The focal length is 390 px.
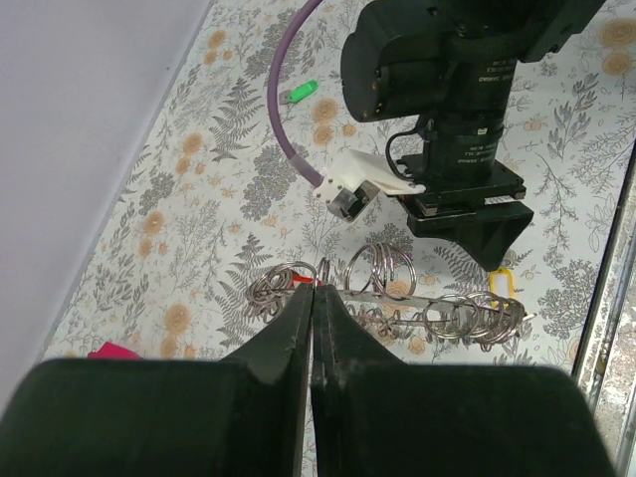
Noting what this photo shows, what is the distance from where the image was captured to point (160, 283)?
58.3cm

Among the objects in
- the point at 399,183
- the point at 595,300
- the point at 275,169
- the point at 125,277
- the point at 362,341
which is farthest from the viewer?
the point at 125,277

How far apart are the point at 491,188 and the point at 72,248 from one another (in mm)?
674

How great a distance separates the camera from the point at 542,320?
1.230 ft

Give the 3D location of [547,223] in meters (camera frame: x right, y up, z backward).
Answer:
(0.240, 0.016, -0.399)

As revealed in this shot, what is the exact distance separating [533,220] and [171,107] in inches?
24.19

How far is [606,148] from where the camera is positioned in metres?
0.40

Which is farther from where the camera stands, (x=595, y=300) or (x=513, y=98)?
(x=513, y=98)

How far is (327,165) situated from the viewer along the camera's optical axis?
1.735 ft

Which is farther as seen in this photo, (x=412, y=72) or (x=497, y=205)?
(x=497, y=205)

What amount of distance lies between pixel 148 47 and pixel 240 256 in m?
0.45

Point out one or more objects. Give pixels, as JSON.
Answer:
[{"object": "keyring", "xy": [418, 303]}]

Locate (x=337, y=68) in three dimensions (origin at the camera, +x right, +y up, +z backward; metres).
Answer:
(0.030, 0.252, -0.574)

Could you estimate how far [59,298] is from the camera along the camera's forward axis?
661 mm

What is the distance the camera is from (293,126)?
572mm

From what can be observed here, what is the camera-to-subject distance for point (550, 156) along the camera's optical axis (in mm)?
418

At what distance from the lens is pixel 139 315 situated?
0.58 m

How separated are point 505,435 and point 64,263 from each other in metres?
0.78
